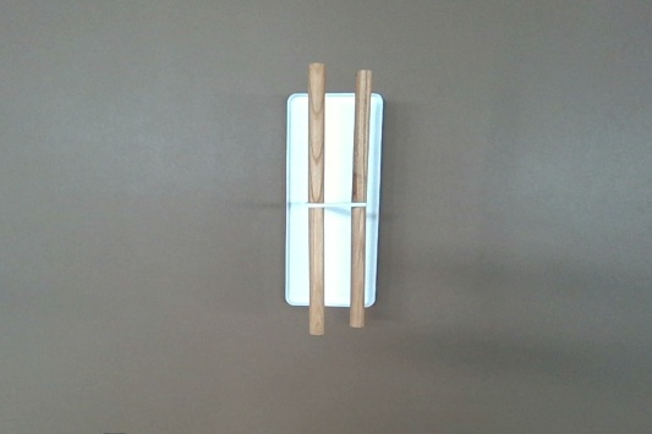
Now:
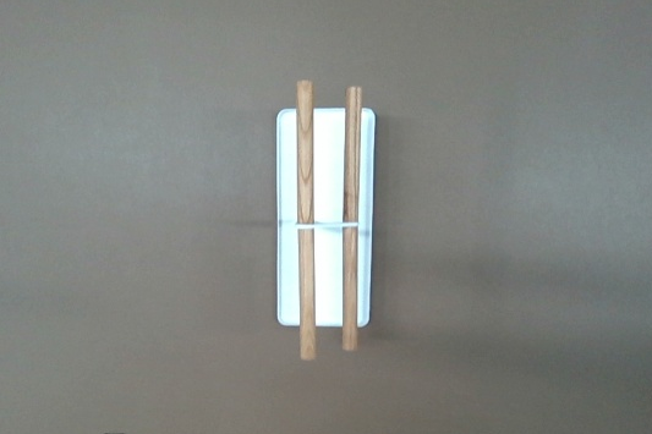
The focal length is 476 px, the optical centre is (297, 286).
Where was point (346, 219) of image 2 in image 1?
[355, 199]
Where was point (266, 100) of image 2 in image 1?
[276, 85]
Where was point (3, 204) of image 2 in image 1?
[18, 186]
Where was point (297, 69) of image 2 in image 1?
[307, 54]
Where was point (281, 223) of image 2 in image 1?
[291, 205]
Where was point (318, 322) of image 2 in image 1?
[326, 301]
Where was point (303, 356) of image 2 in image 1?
[312, 332]
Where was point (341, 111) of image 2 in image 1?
[351, 96]
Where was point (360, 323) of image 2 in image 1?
[367, 303]
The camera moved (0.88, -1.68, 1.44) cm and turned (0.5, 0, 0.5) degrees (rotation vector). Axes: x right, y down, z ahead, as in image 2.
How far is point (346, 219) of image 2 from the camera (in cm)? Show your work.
Same point in image 1: (355, 199)
Lens distortion: small
Corrected for the turn = (355, 199) rotated by (-0.5, 0, -0.5) degrees = (354, 203)
Parallax in y = 203 - 219 = -16 px
Pixels from centre = 203 - 286 = -83 px
Depth = (focal length · move down - pixels from centre · move ahead) / parallax = (476 · (-1.68) - (-83) · 1.44) / (-16) = (-799.68 - (-119.52)) / (-16) = -680.16 / (-16) = 42.5 cm
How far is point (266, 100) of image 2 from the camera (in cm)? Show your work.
Same point in image 1: (276, 85)
Lens distortion: small
Corrected for the turn = (276, 85) rotated by (-0.5, 0, -0.5) degrees = (274, 90)
Parallax in y = 90 - 100 = -10 px
Pixels from centre = 90 - 286 = -196 px
Depth = (focal length · move down - pixels from centre · move ahead) / parallax = (476 · (-1.68) - (-196) · 1.44) / (-10) = (-799.68 - (-282.24)) / (-10) = -517.44 / (-10) = 51.7 cm
